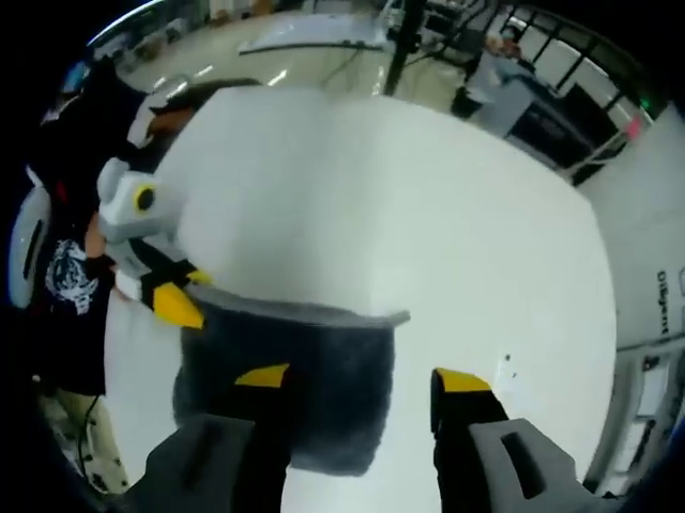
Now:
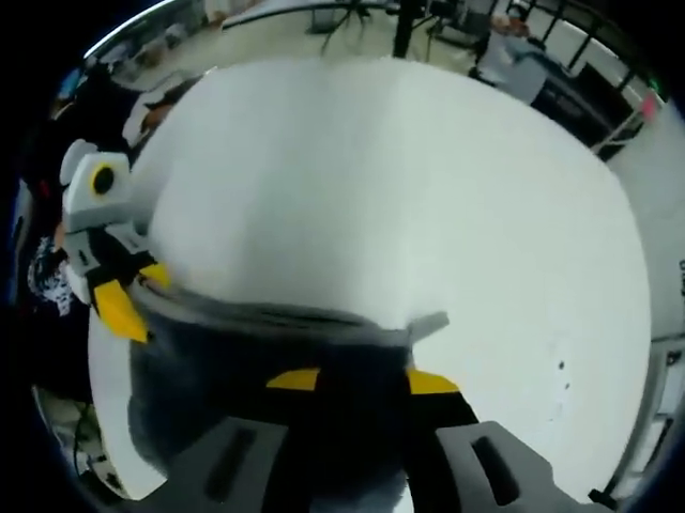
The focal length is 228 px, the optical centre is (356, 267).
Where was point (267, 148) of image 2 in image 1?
[276, 177]
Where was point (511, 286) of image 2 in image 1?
[460, 296]
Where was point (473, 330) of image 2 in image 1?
[428, 326]
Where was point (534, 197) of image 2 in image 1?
[490, 224]
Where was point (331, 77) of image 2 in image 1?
[329, 111]
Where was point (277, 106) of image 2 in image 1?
[284, 137]
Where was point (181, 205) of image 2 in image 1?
[203, 218]
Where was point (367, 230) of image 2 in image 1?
[353, 251]
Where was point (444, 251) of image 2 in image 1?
[408, 268]
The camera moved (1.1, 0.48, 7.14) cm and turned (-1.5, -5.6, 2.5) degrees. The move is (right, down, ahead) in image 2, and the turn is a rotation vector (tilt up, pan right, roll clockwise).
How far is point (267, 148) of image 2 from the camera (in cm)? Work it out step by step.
Match in image 1: (276, 177)
Lens distortion: too large to triangulate
Estimated depth ≈ 20.0 cm
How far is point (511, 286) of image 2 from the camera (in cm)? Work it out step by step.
Match in image 1: (460, 296)
Lens distortion: too large to triangulate
Estimated depth ≈ 17.6 cm
